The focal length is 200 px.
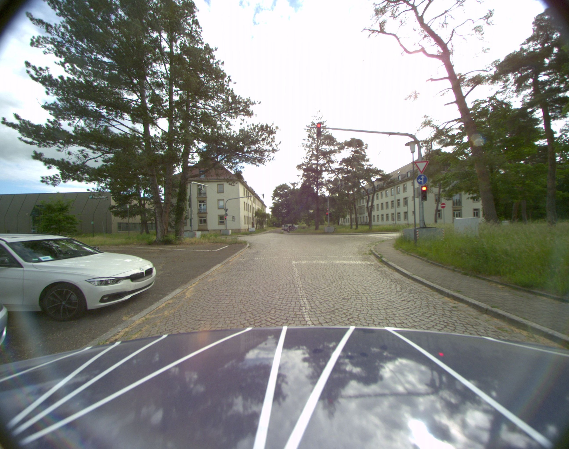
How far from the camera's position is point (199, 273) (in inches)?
294

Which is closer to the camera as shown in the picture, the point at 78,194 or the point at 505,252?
the point at 505,252

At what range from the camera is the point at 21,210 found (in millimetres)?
44309

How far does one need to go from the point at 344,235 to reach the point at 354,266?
18404 millimetres

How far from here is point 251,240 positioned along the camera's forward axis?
22257 mm

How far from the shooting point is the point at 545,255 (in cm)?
452

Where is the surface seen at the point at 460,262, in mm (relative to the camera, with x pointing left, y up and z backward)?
(-5158, -1061, -5878)

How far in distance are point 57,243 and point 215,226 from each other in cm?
4107

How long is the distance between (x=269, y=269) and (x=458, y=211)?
5403 centimetres

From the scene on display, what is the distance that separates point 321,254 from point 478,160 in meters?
11.0

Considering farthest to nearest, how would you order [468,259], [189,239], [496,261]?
[189,239] > [468,259] > [496,261]

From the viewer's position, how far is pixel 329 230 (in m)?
32.9

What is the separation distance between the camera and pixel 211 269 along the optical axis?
8.17m

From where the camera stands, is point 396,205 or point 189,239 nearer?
point 189,239

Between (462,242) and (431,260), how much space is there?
1.35 metres

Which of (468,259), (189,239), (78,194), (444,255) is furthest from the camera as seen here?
(78,194)

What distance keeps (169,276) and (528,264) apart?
987cm

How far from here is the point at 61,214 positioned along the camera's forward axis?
32204mm

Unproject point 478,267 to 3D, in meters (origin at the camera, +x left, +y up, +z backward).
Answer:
(-5.19, -1.10, -5.39)

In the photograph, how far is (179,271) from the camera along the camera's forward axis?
301 inches

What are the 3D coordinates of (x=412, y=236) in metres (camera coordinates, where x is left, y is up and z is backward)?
(-7.03, -0.56, -11.08)

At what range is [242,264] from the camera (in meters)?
8.97
